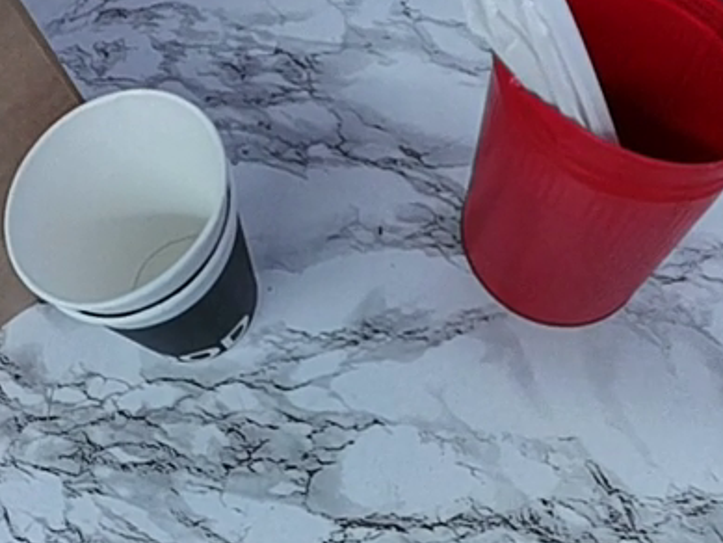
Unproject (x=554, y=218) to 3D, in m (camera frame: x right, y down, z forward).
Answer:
(0.072, -0.020, 0.231)

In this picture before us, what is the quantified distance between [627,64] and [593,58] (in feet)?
0.05

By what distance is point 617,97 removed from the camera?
0.28m

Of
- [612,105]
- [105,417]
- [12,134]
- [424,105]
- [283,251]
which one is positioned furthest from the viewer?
[424,105]

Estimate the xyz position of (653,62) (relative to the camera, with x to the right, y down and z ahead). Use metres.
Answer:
(0.129, -0.092, 0.253)

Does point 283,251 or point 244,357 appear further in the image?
point 283,251

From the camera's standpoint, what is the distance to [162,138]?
0.24 m

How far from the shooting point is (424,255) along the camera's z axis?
0.34 m

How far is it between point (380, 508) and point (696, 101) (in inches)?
9.23

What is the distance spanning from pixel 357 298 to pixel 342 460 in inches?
3.26

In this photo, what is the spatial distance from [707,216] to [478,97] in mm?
155

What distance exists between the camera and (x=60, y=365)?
0.32m

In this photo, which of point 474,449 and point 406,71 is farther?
point 406,71

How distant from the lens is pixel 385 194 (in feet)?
1.16

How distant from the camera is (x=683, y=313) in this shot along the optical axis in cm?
32.3

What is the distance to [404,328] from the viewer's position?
1.061 ft

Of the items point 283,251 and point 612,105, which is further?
point 283,251

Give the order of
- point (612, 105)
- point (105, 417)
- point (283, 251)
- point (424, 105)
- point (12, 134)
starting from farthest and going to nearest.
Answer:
point (424, 105)
point (283, 251)
point (105, 417)
point (612, 105)
point (12, 134)

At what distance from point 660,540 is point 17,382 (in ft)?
1.15

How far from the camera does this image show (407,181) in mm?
357

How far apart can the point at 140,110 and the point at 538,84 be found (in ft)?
0.48

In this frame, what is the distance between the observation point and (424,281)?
1.092 ft

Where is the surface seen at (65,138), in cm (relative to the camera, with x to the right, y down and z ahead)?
(-11.3, -5.4, 22.8)
